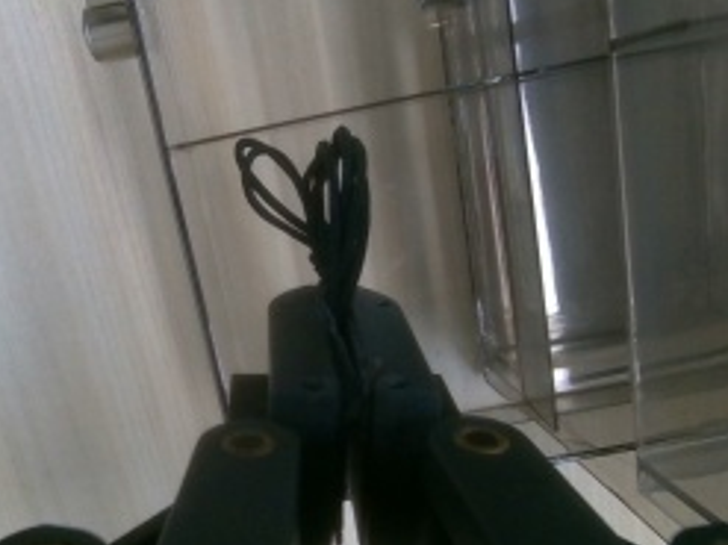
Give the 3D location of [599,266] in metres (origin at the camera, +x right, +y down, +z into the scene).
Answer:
(0.067, -0.001, 0.196)

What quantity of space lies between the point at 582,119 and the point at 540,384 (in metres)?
0.077

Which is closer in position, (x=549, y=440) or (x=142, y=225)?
(x=142, y=225)

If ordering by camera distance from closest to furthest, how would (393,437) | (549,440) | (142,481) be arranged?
(393,437) < (142,481) < (549,440)

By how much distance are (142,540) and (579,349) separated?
0.162m

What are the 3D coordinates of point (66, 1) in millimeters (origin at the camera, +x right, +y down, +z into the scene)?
(-74, -68, 153)

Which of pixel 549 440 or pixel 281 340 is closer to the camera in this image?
pixel 281 340

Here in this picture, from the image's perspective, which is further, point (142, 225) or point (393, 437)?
point (142, 225)

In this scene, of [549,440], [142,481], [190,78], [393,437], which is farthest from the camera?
[549,440]

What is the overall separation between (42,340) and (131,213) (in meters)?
0.044

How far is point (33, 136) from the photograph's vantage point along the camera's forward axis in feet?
0.517

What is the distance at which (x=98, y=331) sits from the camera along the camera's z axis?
17.1 centimetres

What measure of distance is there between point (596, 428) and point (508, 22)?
122 mm

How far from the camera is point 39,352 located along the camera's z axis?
0.168 metres

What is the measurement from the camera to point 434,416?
81mm

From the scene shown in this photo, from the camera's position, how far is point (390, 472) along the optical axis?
0.260 ft

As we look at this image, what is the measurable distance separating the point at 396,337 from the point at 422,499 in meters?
0.023

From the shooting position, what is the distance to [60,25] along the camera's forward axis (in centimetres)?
15.4

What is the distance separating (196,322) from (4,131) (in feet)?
0.235

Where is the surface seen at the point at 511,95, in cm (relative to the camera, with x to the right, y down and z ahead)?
(3.8, -4.7, 18.0)

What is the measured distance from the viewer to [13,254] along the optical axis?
162 millimetres

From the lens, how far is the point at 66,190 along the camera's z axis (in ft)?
0.530

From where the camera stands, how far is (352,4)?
0.547 ft
